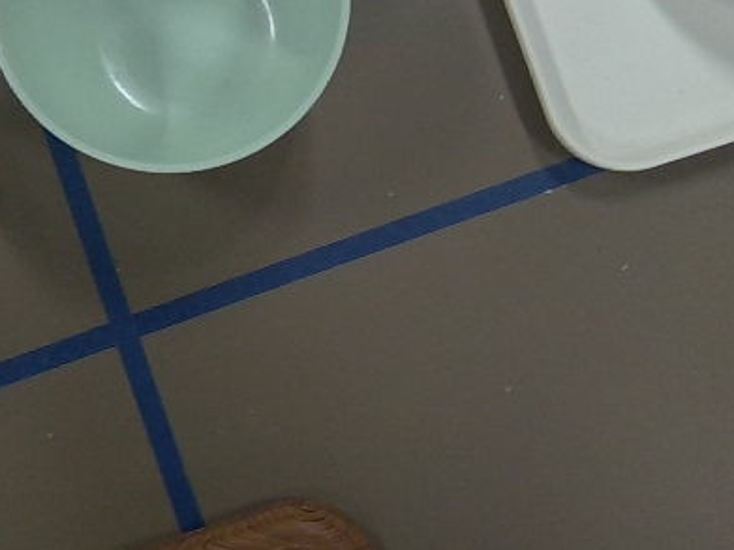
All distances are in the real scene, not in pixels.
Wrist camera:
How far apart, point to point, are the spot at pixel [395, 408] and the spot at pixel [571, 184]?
approx 12.2 cm
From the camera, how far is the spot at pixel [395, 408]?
I'd estimate 37.1 cm.
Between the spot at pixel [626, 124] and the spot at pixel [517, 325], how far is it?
roughly 10.0 cm
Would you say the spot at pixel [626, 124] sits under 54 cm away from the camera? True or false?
true
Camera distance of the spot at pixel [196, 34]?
It's about 35.6 cm away.
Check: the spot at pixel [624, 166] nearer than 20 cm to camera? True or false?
false
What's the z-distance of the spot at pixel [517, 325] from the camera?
Maybe 37.8 cm.
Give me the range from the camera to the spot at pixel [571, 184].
38.3 cm.
